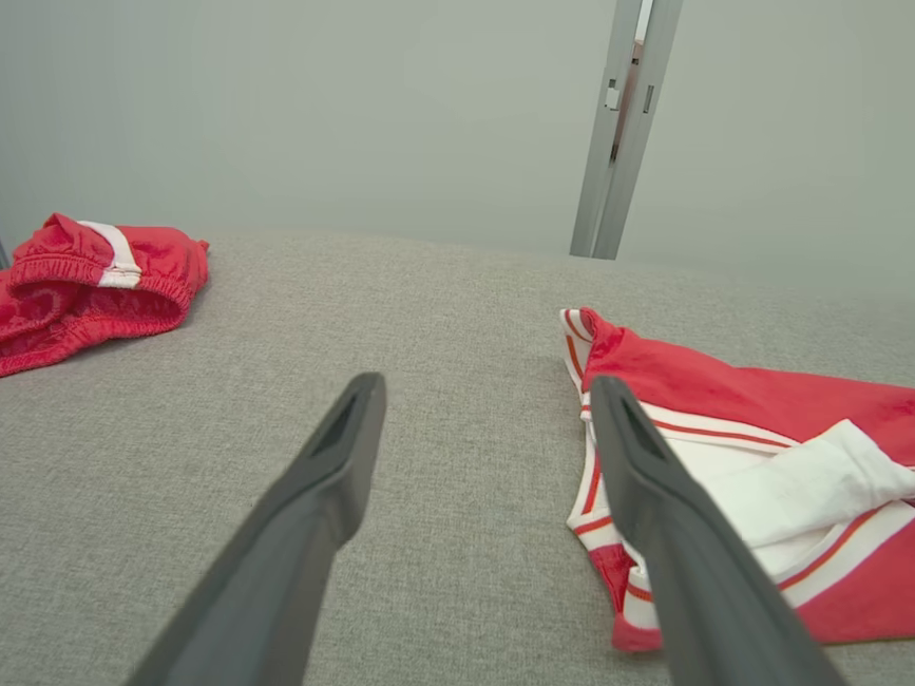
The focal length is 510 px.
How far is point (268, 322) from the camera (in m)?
0.353
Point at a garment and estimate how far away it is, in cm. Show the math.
Position in the image: (103, 281)
Edges: (28, 241), (62, 359)
Size in the image = √((62 − 28)² + (359 − 241)²) = 123 px
Physical size ≈ 7.3 cm
Depth = focal length × physical size ÷ size in the image = 510 × 7.3 ÷ 123 = 30.3 cm
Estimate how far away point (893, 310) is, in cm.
45.6
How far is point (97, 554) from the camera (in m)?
0.210
